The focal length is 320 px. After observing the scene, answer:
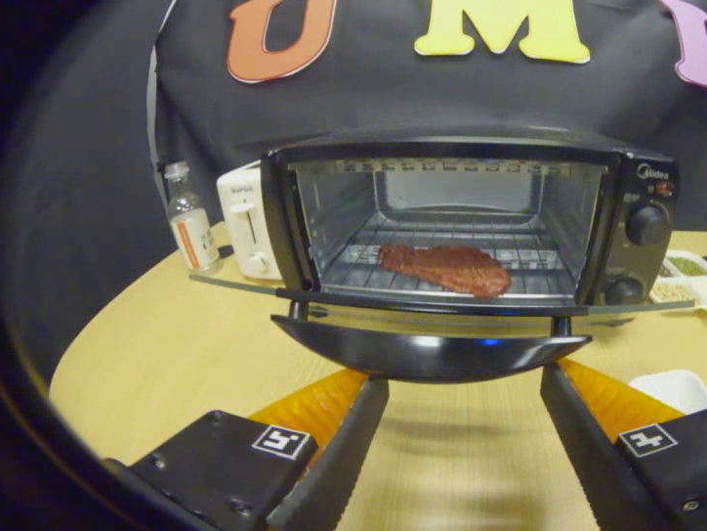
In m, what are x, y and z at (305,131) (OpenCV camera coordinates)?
(-0.121, -0.305, 0.596)

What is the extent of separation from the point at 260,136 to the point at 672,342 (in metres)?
0.808

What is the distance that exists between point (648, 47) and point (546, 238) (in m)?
0.580

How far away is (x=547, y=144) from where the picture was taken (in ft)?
0.553

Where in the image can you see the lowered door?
(429, 351)

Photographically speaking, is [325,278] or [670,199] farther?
[325,278]

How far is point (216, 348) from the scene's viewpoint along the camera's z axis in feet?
1.093

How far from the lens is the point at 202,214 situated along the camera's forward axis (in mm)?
455

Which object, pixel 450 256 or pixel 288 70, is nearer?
pixel 450 256

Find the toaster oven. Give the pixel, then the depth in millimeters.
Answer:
(468,221), 411 millimeters

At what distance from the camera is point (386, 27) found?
446mm

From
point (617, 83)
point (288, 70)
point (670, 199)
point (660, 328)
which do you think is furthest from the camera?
point (288, 70)

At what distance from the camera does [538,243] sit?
32.6 cm

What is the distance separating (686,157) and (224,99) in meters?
1.093

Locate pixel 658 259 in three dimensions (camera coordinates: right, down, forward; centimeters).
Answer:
(23.9, 0.1, 16.3)

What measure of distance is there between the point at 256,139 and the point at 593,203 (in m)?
0.664

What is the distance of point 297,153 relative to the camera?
0.242 meters

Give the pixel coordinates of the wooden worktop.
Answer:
(155, 363)

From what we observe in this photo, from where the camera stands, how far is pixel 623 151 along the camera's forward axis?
5.69 inches

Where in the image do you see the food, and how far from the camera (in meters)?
(446, 268), 0.276 meters

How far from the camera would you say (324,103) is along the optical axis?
55.8 centimetres
